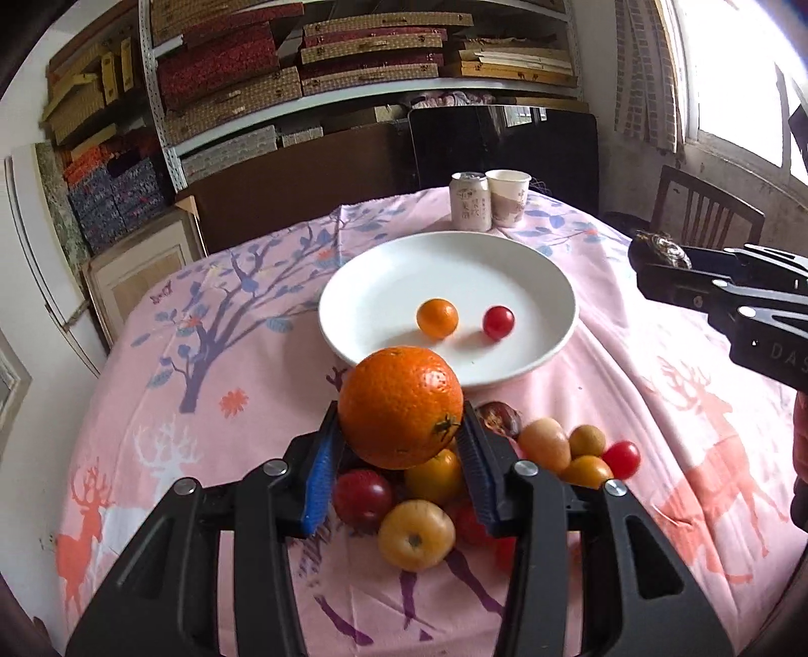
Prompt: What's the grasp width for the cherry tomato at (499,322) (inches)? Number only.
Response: 1.2

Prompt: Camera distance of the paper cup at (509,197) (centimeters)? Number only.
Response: 42.7

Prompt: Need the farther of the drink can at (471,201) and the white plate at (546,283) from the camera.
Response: drink can

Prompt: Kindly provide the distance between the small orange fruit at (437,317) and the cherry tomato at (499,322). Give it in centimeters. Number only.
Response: 5.4

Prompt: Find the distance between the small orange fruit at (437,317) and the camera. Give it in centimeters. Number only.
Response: 27.0

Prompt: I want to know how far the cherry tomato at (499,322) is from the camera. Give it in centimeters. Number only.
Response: 26.0

